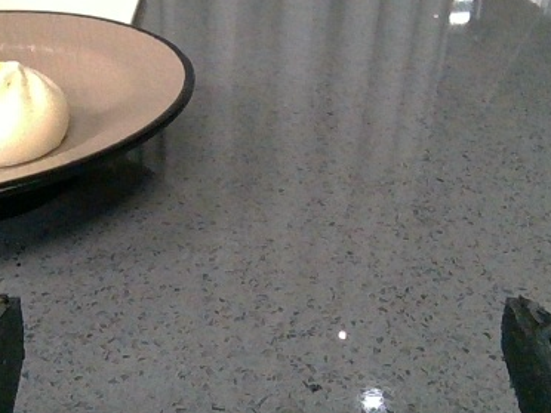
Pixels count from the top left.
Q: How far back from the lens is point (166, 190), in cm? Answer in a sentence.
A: Point (166, 190) sits 28.1 centimeters from the camera.
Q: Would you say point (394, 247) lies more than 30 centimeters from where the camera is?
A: No
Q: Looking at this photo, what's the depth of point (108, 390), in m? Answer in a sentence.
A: From the lens, point (108, 390) is about 0.178 meters away.
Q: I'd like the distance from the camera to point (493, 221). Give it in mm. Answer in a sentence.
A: Seen from the camera, point (493, 221) lies at a depth of 278 millimeters.
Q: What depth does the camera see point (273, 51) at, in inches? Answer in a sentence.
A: The distance from the camera to point (273, 51) is 18.4 inches.
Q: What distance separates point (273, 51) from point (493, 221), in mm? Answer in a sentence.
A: Going straight from point (273, 51) to point (493, 221) covers 251 millimeters.
